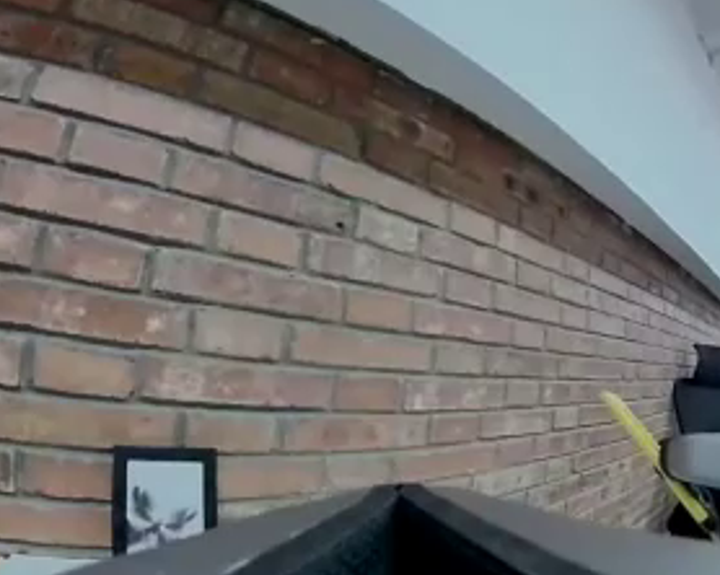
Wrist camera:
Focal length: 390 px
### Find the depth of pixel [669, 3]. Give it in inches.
About 45.7 inches.

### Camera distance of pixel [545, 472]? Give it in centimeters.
About 74.6 centimeters.

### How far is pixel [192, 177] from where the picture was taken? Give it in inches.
About 16.9 inches.

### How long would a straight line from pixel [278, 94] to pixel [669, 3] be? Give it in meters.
About 1.856 meters.

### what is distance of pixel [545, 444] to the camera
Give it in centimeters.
About 74.5 centimeters.

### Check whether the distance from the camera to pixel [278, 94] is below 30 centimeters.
No.

